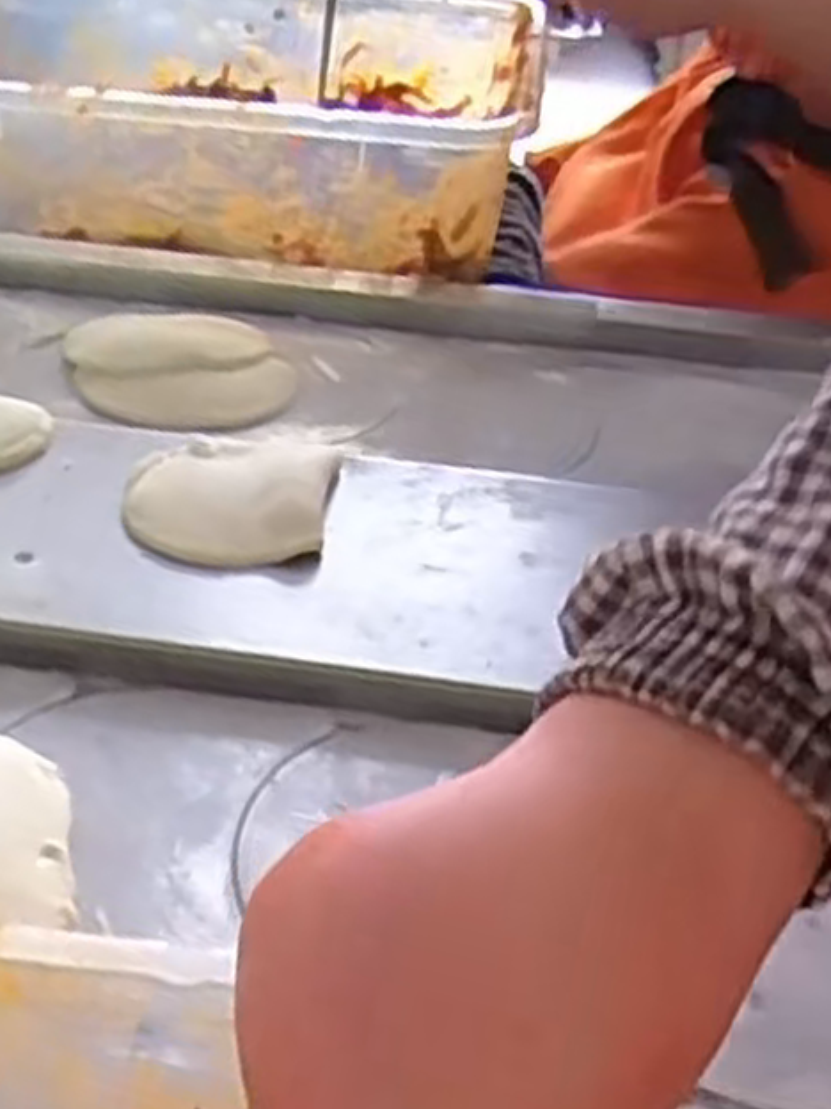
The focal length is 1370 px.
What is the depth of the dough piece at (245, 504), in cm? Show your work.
Edges: (121, 503), (329, 503)
True span ≈ 8.9 cm
Span in pixels = 329 − 121 = 208 px
Depth = focal length × true span / span in pixels = 1370 × 8.9 / 208 = 58.6 cm
